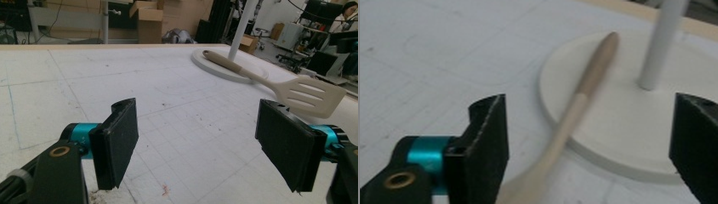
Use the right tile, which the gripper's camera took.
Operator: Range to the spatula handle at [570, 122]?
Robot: 0.250 metres
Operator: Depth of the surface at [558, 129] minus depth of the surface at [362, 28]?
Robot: -0.134 metres
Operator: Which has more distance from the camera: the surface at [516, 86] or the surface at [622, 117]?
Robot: The surface at [516, 86]
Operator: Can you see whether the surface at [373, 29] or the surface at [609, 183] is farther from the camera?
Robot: The surface at [373, 29]
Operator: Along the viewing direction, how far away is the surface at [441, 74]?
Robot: 0.318 metres
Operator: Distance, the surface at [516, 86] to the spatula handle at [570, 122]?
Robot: 0.078 metres
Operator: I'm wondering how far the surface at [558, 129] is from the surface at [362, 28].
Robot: 0.284 metres
